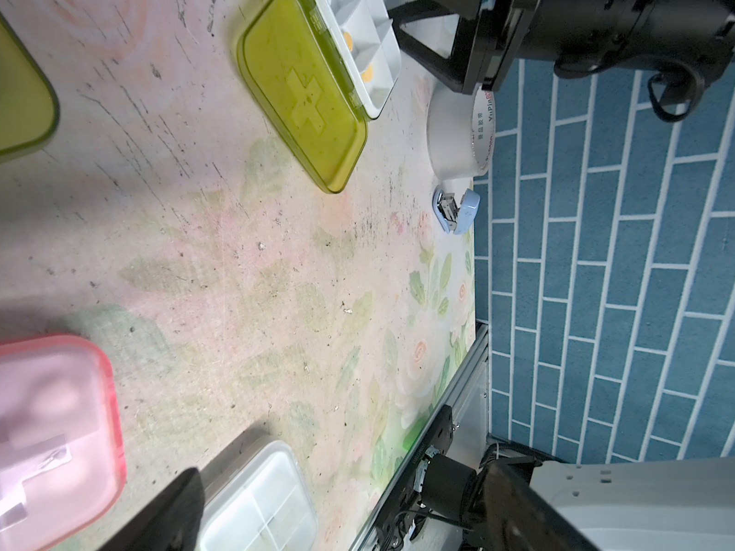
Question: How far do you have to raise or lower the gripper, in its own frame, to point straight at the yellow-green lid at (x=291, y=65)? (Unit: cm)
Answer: Move 11.9 cm up.

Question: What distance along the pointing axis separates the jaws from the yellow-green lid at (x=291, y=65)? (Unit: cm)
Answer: Something like 16.1 cm.

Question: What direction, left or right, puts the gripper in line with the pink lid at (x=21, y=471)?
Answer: left

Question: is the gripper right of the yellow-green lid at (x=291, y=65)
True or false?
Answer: true

